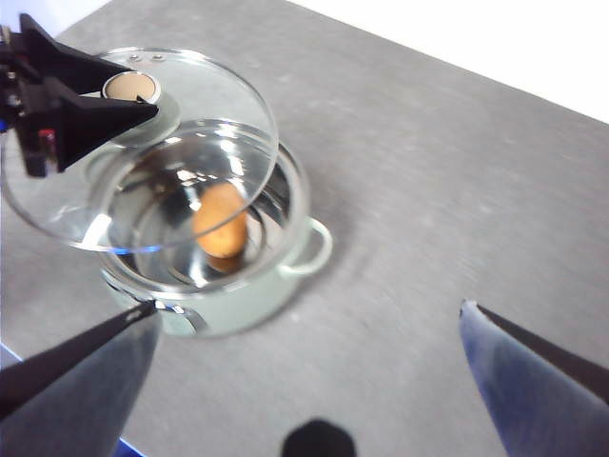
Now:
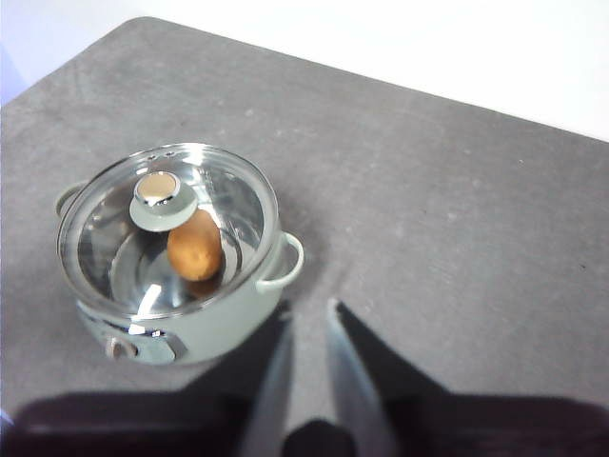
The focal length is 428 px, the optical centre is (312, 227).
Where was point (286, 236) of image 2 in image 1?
[312, 222]
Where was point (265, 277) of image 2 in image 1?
[289, 262]
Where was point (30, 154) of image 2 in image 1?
hidden
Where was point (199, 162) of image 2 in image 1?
[230, 134]
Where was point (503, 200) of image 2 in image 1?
[542, 198]
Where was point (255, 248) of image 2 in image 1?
[281, 228]
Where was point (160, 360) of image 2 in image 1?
[180, 332]
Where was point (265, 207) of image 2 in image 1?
[294, 189]
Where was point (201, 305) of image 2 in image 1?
[223, 287]
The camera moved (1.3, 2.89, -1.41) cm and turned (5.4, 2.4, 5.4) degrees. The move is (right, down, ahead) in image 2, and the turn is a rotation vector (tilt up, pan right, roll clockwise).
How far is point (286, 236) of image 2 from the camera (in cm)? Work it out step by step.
Match in image 1: (312, 222)
Lens distortion: small
Without the rotation = (312, 222) rotated by (-5.4, -2.4, -5.4) degrees = (295, 263)
Shift in y = 263 - 236 = 27 px
Pixels from centre = 263 - 227 = 36 px
Depth = (focal length · move down - pixels from centre · move ahead) / shift = (428 · 2.89 - 36 · (-1.41)) / 27 = (1236.92 - (-50.76)) / 27 = 1287.68 / 27 = 47.7 cm
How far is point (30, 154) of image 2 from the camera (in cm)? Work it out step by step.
Match in image 1: hidden, so can't triangulate
Depth by eye ≈ 73.3 cm
